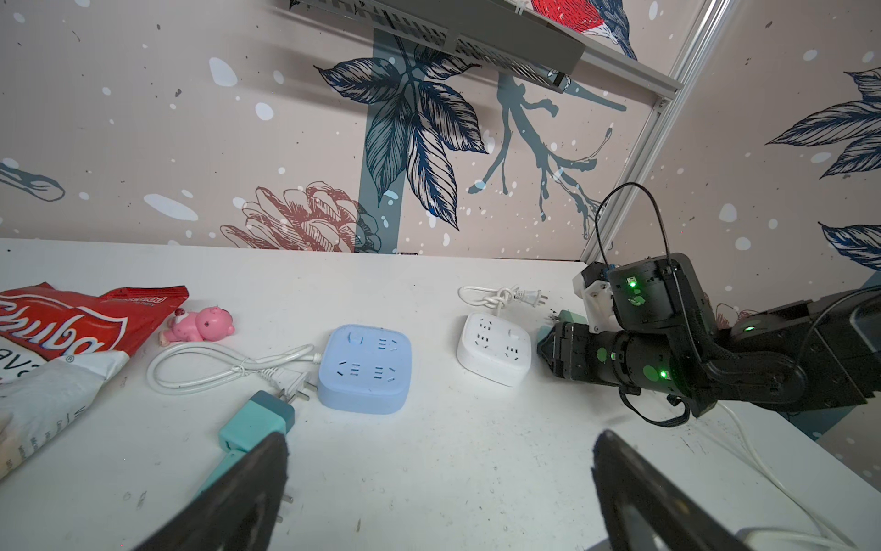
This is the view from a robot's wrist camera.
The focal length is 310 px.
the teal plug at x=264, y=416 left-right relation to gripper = left
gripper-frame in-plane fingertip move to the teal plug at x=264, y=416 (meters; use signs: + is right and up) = -0.150, -0.142
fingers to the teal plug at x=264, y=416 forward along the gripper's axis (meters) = 0.129
